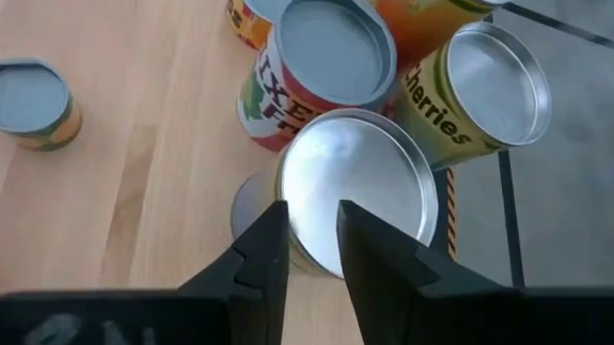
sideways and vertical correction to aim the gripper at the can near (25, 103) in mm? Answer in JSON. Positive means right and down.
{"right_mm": -216, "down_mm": -4}
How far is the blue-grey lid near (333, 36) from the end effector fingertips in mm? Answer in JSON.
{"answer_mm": 103}
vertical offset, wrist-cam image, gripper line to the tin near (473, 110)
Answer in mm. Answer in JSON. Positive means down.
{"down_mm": -21}
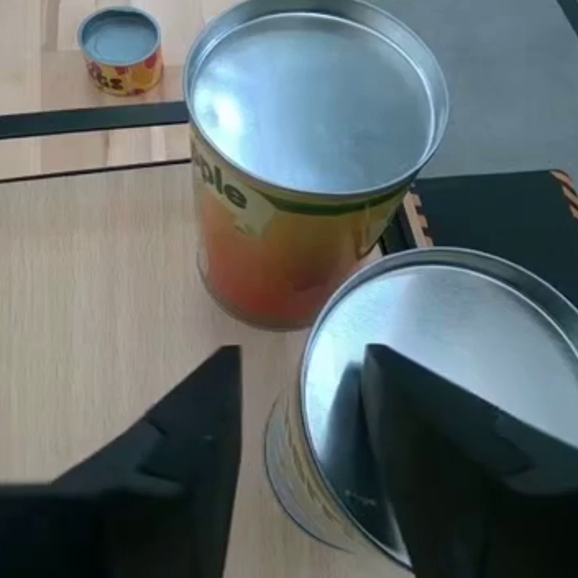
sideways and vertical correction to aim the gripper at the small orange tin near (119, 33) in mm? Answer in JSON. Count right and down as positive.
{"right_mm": -125, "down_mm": -98}
